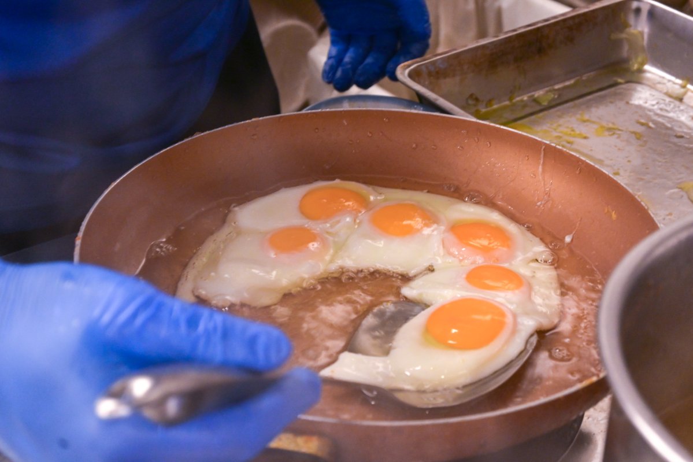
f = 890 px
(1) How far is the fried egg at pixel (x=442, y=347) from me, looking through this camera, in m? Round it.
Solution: 0.41
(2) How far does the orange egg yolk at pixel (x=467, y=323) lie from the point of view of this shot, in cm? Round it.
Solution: 42
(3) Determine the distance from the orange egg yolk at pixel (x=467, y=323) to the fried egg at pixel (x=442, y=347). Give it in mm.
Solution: 18
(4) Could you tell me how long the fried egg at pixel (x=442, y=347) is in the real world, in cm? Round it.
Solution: 10
